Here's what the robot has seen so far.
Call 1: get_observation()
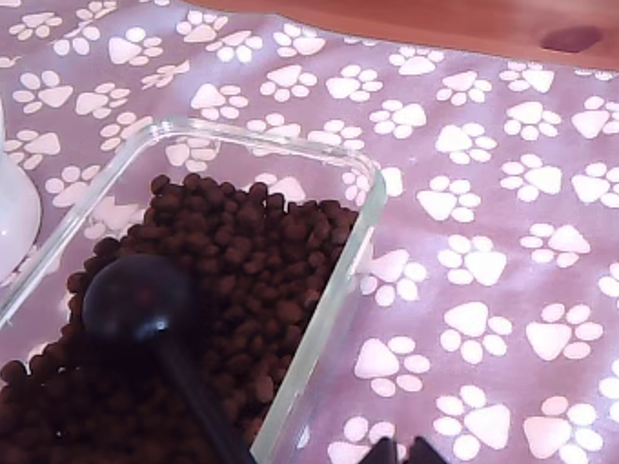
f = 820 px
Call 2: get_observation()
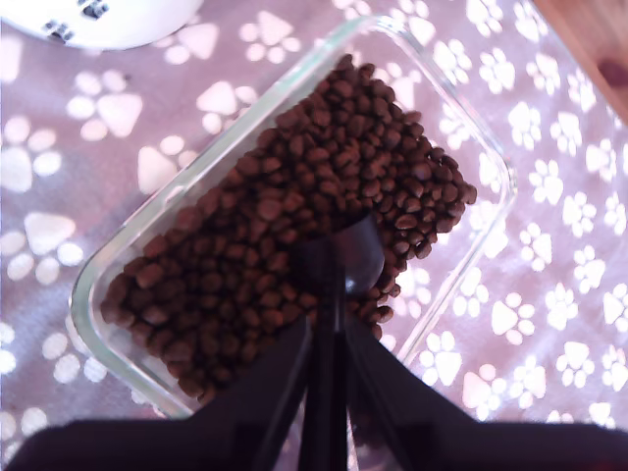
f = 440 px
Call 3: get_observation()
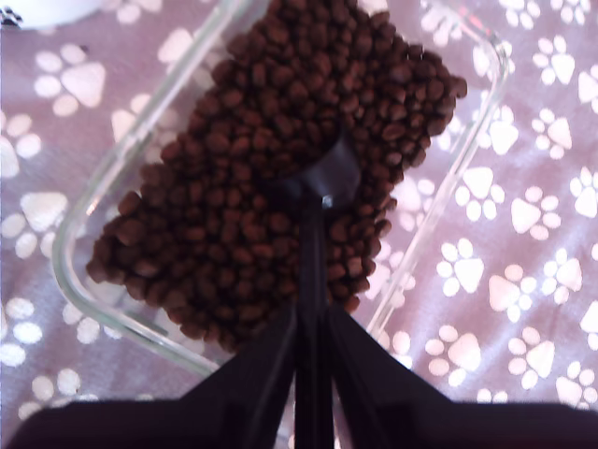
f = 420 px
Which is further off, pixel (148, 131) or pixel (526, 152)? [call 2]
pixel (526, 152)
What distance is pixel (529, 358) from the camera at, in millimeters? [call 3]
250 millimeters
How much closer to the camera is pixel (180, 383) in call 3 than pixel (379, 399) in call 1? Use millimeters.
141 millimeters
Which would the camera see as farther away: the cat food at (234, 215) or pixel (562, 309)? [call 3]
pixel (562, 309)
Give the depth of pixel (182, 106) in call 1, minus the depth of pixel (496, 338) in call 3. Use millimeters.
245 millimeters
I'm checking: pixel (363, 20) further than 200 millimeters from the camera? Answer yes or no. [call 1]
yes
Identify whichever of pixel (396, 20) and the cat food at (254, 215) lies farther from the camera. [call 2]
pixel (396, 20)
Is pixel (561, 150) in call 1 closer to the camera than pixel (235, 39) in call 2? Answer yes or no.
no
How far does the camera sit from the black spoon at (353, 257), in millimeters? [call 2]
182 millimeters
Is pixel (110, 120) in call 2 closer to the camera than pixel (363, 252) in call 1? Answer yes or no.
yes
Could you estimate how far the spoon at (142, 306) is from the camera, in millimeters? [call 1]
310 millimeters
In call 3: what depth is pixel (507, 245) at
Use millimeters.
252 millimeters
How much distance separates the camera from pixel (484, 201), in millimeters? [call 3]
252 millimeters
